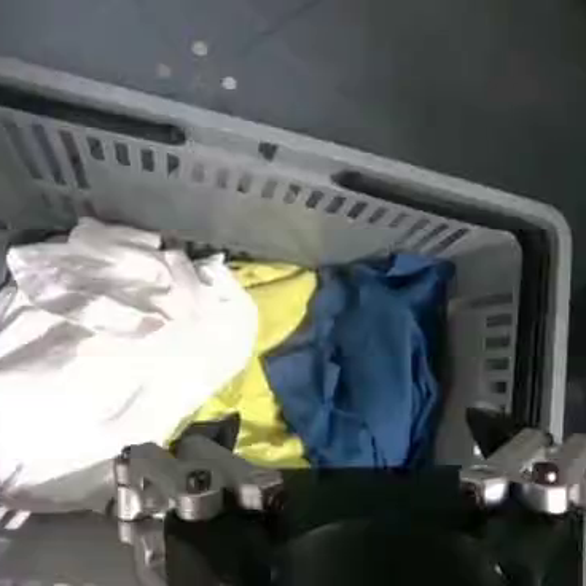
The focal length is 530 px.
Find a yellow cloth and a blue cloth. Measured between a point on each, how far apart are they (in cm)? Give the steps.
Yellow cloth: pixel (279, 285), depth ≈ 46.3 cm
Blue cloth: pixel (351, 371), depth ≈ 44.0 cm
Offset in the image plane ≈ 9.5 cm
Depth offset = 46.3 - 44.0 = 2.3 cm
Total distance = √(offset in the image plane² + depth offset²) = √(9.5² + 2.3²) = 9.8 cm
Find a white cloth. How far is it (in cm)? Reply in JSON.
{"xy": [117, 332], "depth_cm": 38.7}
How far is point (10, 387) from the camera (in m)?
0.364
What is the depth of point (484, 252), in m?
0.405
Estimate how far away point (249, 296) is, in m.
0.450
